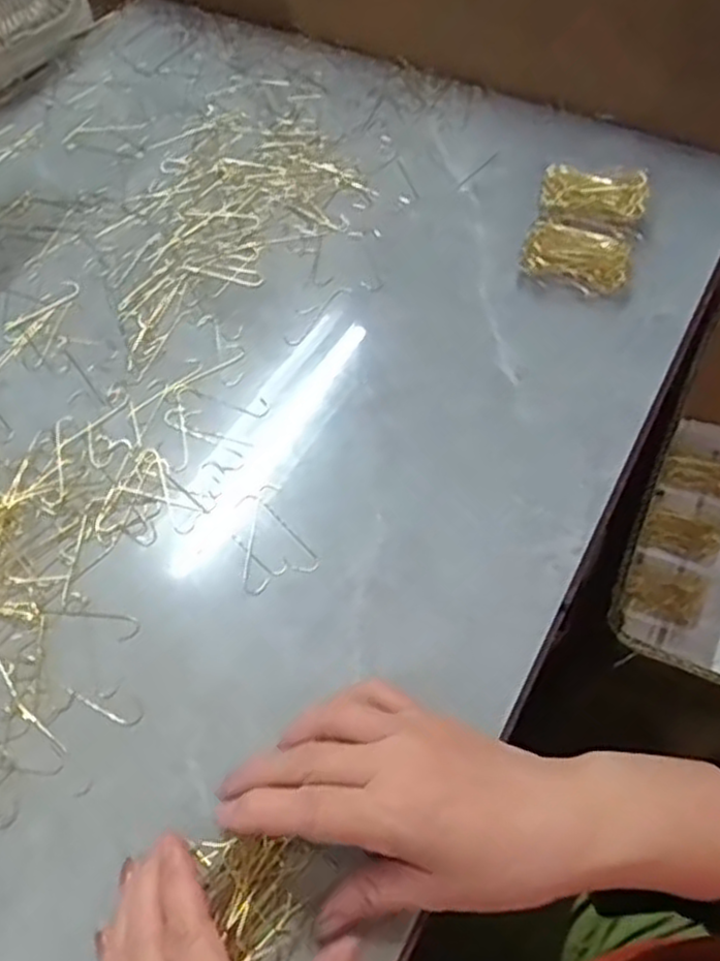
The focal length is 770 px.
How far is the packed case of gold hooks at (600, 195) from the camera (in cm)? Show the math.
Opposite edges: (540, 190), (648, 199)
Physical size ≈ 7.8 cm
Apparent size = √((648 − 540)² + (199 − 190)²) = 108 px
Depth = focal length × physical size ÷ apparent size = 770 × 7.8 ÷ 108 = 55.6 cm
